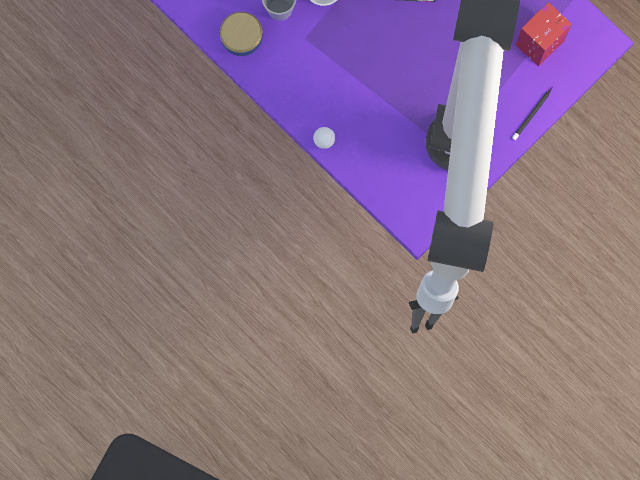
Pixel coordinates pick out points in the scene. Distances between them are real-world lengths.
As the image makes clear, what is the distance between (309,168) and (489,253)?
477 millimetres

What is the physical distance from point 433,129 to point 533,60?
1.000 feet

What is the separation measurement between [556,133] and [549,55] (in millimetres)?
793

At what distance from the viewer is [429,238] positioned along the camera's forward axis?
3715 mm

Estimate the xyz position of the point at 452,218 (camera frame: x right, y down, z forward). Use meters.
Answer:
(0.221, -0.036, 3.155)

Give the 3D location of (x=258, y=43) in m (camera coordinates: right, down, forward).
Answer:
(-0.122, -0.391, 3.756)

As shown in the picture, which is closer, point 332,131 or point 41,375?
point 332,131

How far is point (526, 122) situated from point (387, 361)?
3.000 ft

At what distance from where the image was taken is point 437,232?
10.318 feet

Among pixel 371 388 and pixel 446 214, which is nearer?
pixel 446 214

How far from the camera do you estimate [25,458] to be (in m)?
4.420

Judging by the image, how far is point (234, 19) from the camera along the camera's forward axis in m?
3.761

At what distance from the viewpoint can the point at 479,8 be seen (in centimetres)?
310.4

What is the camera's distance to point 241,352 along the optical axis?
4.462 metres

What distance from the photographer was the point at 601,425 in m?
4.426

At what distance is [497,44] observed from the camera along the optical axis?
312.3 centimetres
